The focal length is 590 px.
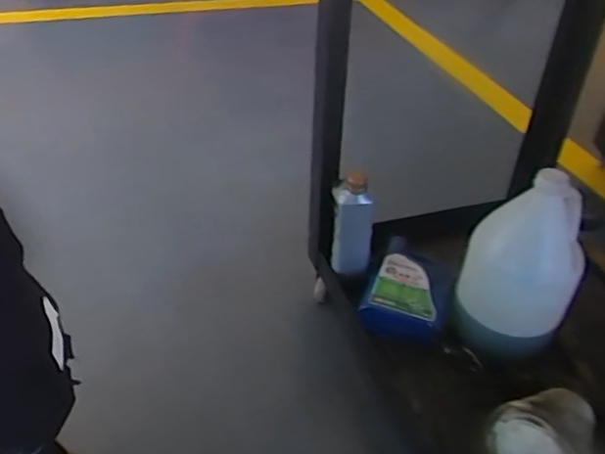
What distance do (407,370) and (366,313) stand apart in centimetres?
10.9

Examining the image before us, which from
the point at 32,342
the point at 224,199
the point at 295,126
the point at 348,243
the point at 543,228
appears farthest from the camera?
the point at 224,199

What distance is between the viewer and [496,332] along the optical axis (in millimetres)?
918

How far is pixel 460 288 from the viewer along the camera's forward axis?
0.990 meters

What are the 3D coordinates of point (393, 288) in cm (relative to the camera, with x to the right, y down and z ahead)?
(14.6, 9.9, 96.1)

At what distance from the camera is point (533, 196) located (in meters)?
0.855

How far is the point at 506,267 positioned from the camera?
929mm

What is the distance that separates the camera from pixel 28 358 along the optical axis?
1.641 ft

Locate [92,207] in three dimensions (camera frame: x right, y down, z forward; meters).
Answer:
(-0.862, -0.078, 2.442)

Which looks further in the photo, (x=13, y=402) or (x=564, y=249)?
(x=564, y=249)

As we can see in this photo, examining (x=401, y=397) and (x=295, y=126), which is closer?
(x=401, y=397)

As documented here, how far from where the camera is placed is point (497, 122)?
1.780 meters

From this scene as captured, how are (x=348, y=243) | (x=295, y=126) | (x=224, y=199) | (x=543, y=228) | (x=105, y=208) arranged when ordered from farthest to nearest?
(x=105, y=208)
(x=224, y=199)
(x=295, y=126)
(x=348, y=243)
(x=543, y=228)

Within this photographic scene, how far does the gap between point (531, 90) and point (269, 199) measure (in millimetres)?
990

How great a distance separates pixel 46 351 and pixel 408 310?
22.79 inches

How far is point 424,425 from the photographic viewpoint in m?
0.860

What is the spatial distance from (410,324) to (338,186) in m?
0.246

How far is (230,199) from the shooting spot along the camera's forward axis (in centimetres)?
212.7

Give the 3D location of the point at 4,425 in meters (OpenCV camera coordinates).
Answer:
(-0.256, 0.170, 0.511)

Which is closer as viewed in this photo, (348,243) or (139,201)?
(348,243)

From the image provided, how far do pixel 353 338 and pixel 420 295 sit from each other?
0.452 feet

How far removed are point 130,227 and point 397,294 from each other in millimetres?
1619

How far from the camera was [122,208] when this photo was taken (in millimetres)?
2370
